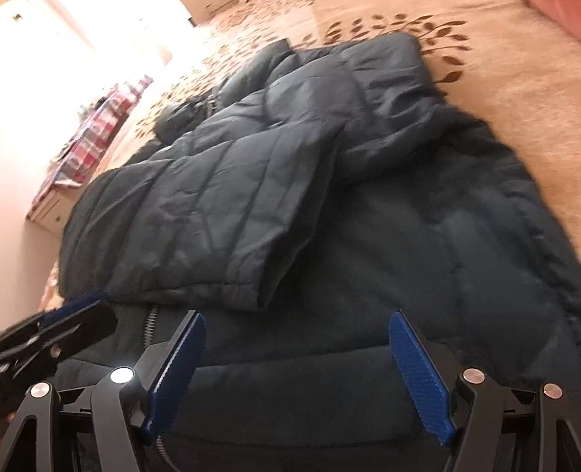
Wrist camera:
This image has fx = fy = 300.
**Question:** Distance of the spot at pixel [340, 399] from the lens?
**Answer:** 11.8 centimeters

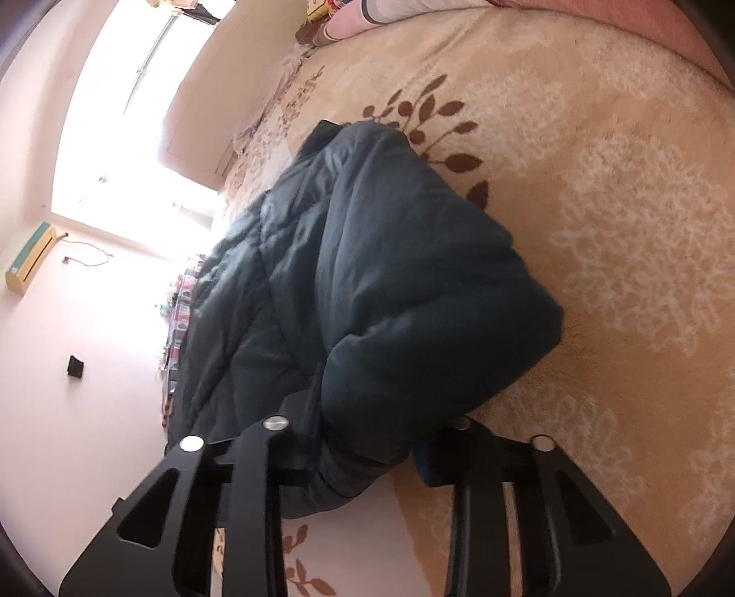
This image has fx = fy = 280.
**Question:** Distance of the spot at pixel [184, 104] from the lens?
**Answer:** 112.5 centimeters

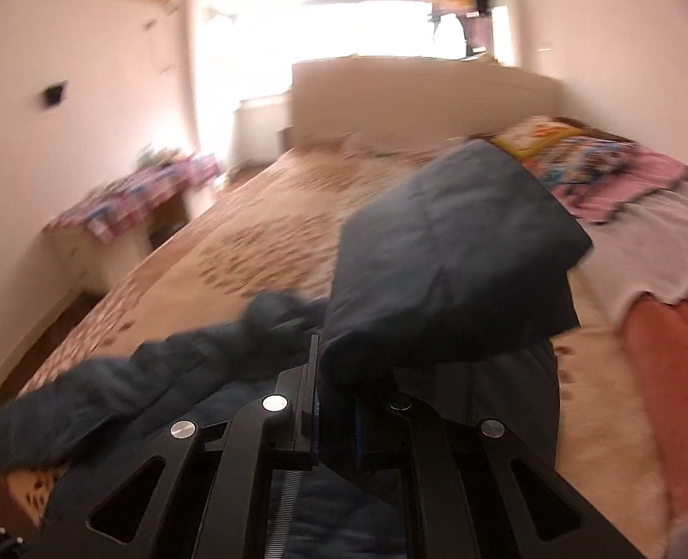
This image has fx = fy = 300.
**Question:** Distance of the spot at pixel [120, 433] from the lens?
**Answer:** 24.0 centimeters

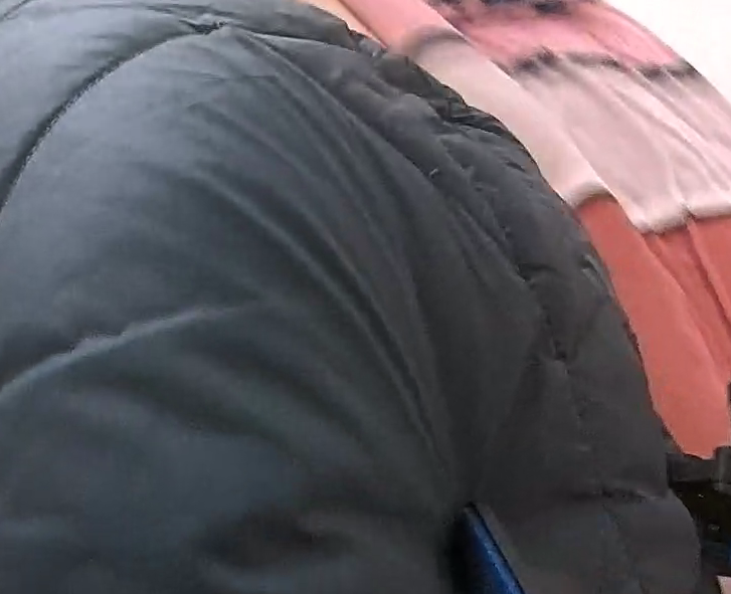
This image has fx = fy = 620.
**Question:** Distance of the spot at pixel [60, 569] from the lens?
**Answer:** 7.4 centimeters

